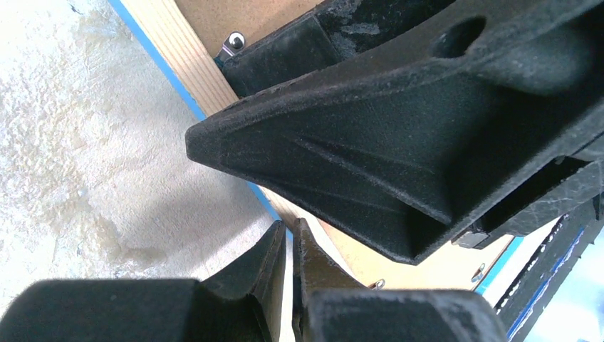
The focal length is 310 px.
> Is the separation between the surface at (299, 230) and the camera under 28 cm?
yes
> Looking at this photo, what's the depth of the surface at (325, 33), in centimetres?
around 10.1 cm
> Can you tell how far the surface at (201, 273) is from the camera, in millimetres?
around 151 mm
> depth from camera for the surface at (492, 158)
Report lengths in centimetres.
around 6.6 cm
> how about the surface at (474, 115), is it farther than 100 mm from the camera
no
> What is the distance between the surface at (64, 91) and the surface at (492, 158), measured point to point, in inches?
around 5.3 in
